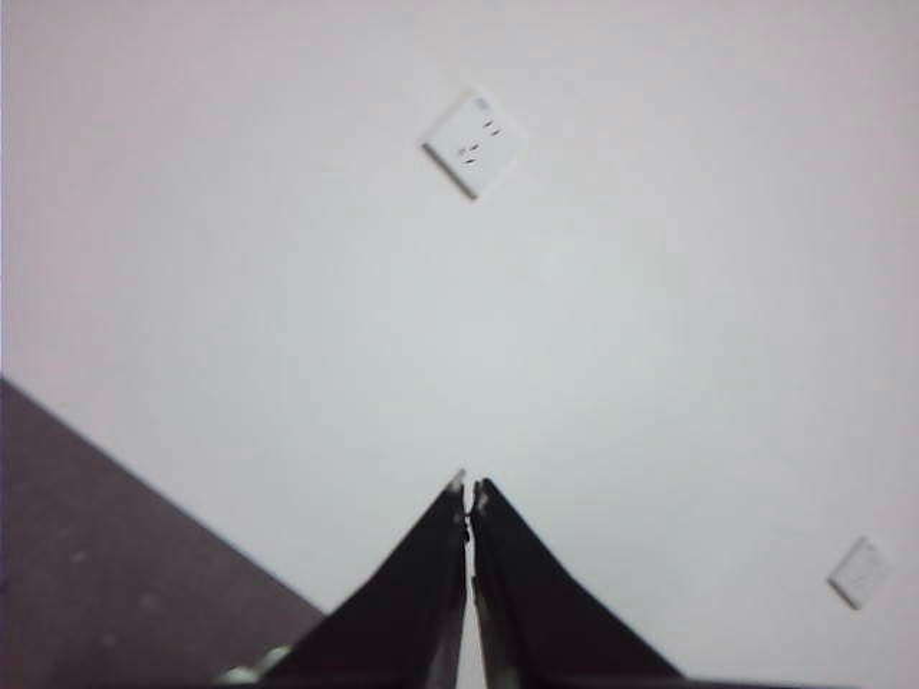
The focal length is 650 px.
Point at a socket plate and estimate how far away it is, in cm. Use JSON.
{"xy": [473, 144], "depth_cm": 77.8}
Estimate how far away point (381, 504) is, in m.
0.779
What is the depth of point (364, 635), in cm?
7.4
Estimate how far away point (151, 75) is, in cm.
68.0
